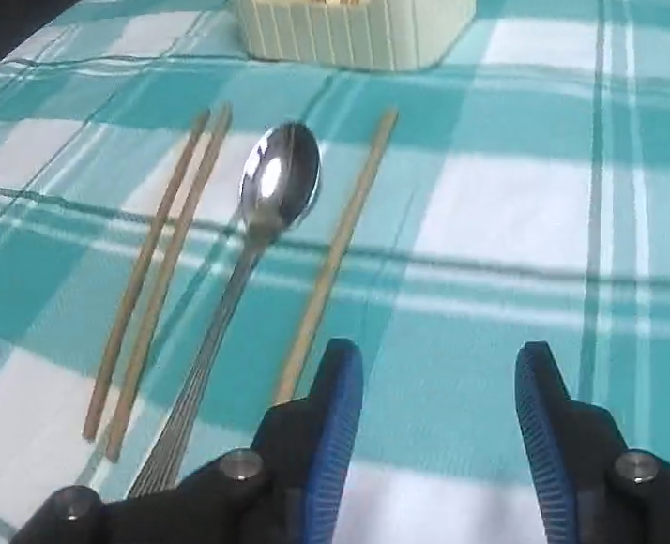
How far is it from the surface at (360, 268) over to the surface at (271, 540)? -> Best guess: 183 mm.
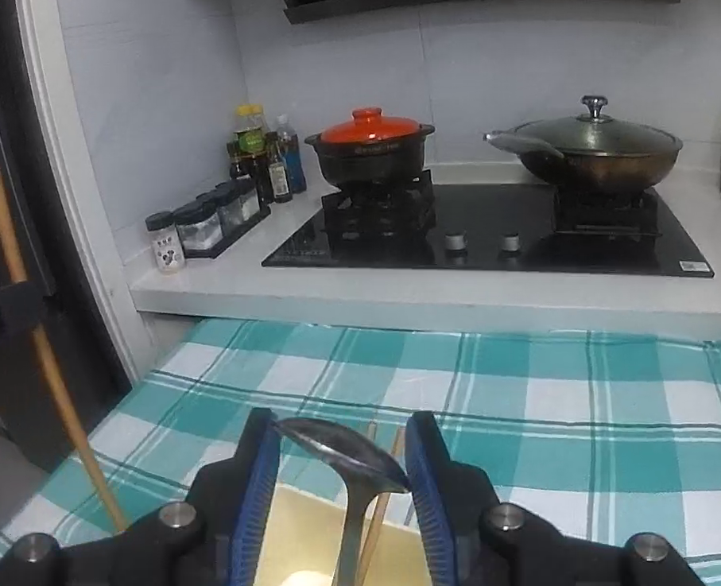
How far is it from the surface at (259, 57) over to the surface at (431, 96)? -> Best guess: 450 mm.
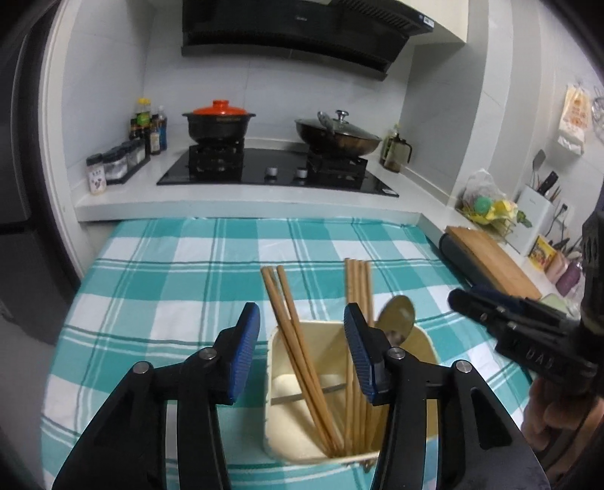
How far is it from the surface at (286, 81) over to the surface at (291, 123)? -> Best guess: 203 mm.
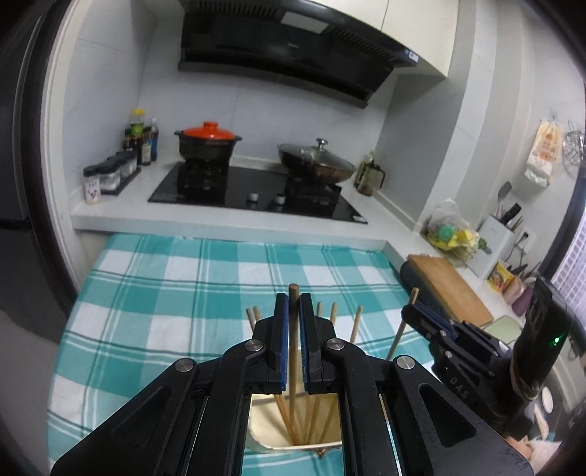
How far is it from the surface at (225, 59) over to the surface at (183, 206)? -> Best guess: 624 mm.
